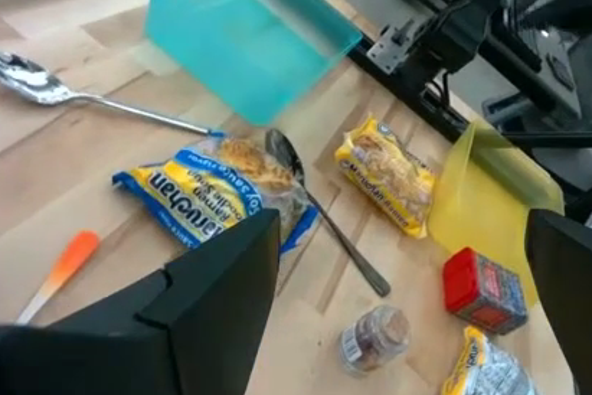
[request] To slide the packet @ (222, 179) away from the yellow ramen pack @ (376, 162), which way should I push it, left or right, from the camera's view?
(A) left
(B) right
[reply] A
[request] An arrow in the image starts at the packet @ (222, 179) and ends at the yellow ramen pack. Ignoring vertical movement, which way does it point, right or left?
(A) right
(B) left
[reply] A
